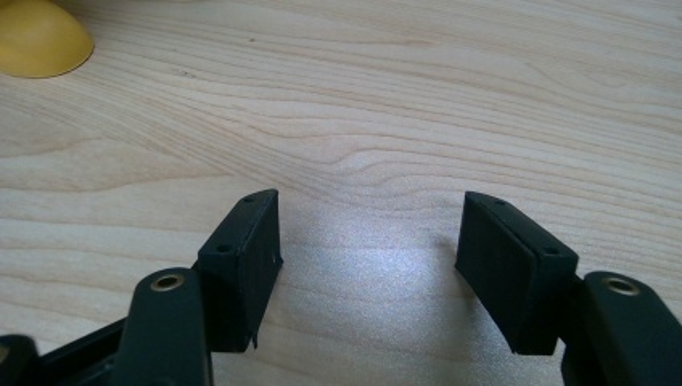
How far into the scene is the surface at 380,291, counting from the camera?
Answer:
about 10.4cm
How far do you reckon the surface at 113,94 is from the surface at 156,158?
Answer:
about 4.3cm
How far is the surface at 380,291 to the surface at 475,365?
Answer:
about 3.2cm
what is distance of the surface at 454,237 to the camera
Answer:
about 11.4cm
